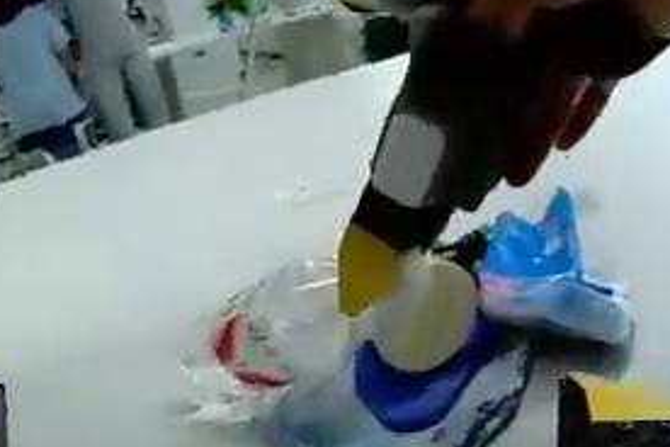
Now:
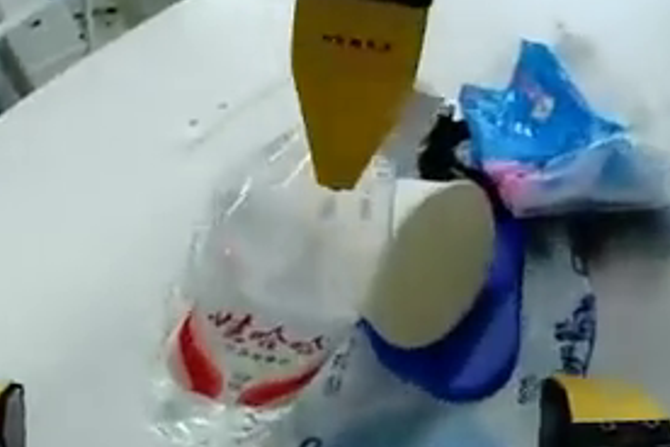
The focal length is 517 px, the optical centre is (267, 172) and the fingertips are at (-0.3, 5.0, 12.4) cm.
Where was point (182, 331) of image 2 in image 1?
[228, 322]
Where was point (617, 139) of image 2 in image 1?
[578, 279]
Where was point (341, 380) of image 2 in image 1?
[320, 391]
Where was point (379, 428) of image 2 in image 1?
[330, 428]
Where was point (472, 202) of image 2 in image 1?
[468, 294]
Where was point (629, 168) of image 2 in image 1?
[587, 305]
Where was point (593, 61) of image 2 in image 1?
[598, 214]
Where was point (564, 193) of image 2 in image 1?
[527, 310]
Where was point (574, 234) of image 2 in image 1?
[534, 343]
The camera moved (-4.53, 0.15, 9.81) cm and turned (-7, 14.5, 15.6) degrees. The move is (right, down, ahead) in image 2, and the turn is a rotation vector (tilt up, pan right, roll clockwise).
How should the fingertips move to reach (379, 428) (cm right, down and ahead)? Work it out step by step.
Match in image 1: (330, 428)
Lens distortion: significant, but it mostly cancels in the depth
With the camera's turn undone = (330, 428) rotated by (7, -14.5, -15.6) degrees = (255, 344)
Shift in x = 255 - 379 = -124 px
Pixels from centre = 255 - 267 = -12 px
Depth = (focal length * move right - pixels from centre * move ahead) / shift = (517 * (-4.53) - (-12) * 9.81) / (-124) = (-2342.01 - (-117.72)) / (-124) = -2224.29 / (-124) = 17.9 cm
Right of the camera ≈ 4.4 cm
Down from the camera ≈ 9.9 cm
From the fingertips = (right, down, depth) - fingertips = (4.4, 9.9, 17.9) - (-0.3, 5.0, 12.4) = (4.7, 4.9, 5.5) cm
If I closed now, would that point be between the fingertips? no
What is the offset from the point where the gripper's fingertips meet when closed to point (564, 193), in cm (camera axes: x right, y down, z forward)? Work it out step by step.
Match in image 1: (527, 310)
Lens distortion: significant, but it mostly cancels in the depth
With the camera's turn undone = (527, 310) rotated by (7, -14.5, -15.6) degrees = (393, 185)
Shift in x = 393 - 564 = -171 px
Pixels from centre = 393 - 267 = 126 px
Depth = (focal length * move right - pixels from centre * move ahead) / shift = (517 * (-4.53) - 126 * 9.81) / (-171) = (-2342.01 - 1236.06) / (-171) = -3578.07 / (-171) = 20.9 cm
Right of the camera ≈ 13.6 cm
Down from the camera ≈ 0.9 cm
From the fingertips = (right, down, depth) - fingertips = (13.6, 0.9, 20.9) - (-0.3, 5.0, 12.4) = (13.9, -4.1, 8.5) cm
If I closed now, would that point be between the fingertips? no
